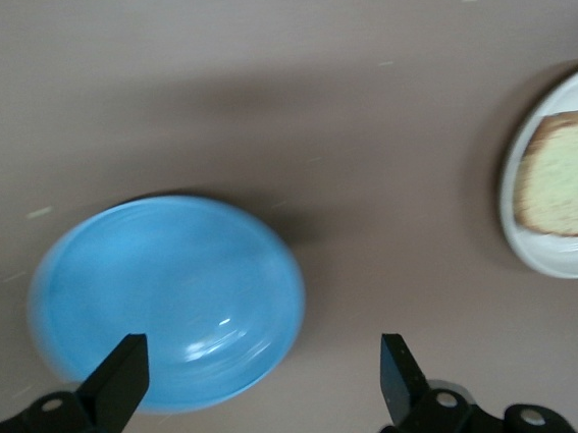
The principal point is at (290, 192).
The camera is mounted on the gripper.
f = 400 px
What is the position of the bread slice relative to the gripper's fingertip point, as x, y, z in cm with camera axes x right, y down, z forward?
[25.1, -7.5, 17.9]
